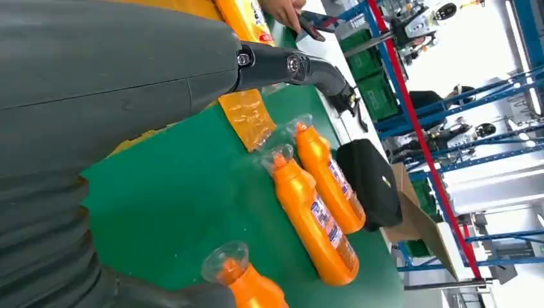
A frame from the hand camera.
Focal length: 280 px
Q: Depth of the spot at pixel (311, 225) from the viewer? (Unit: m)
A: About 0.495 m.
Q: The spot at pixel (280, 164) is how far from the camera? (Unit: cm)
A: About 49.8 cm.
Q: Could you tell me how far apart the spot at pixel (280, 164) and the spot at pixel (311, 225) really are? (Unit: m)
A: About 0.123 m.
